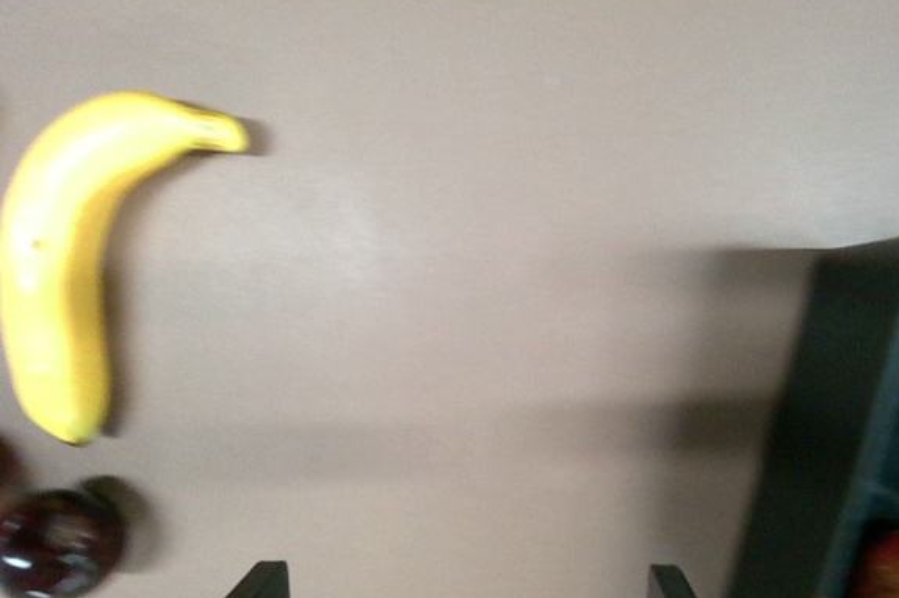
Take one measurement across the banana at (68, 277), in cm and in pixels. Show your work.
Physical size ≈ 16.3 cm
Edge pixels: (12, 386), (162, 98)
Apparent size = √((162 - 12)² + (386 - 98)²) = 325 px
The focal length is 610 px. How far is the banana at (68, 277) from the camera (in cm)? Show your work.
Depth = focal length × physical size / apparent size = 610 × 16.3 / 325 = 30.6 cm
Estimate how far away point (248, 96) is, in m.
0.303
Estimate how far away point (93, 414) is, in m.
0.319
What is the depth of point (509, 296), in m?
0.314
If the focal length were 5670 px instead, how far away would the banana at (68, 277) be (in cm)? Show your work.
Depth = focal length × physical size / apparent size = 5670 × 16.3 / 325 = 284.4 cm
